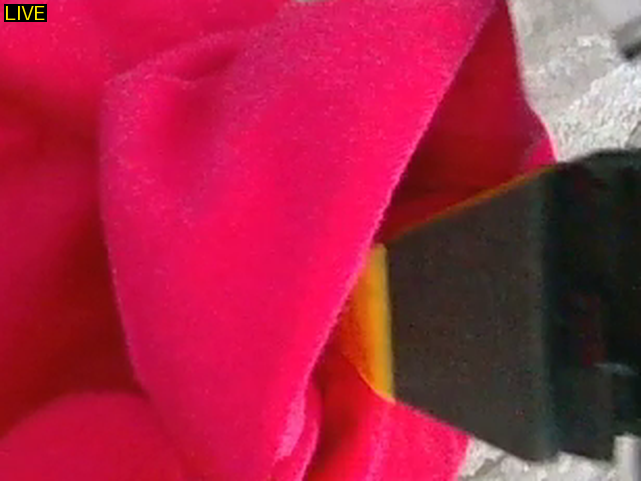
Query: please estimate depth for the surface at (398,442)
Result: 231mm.
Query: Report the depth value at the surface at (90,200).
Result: 184mm.
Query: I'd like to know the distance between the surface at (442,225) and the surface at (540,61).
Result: 210mm.
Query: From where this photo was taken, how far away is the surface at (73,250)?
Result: 182mm.
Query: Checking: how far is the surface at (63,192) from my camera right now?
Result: 182mm.
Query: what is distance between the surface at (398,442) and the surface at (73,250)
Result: 106mm.
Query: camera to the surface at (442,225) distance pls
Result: 169mm.
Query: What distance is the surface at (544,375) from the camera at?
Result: 162mm.
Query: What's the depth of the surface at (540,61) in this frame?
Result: 355mm.
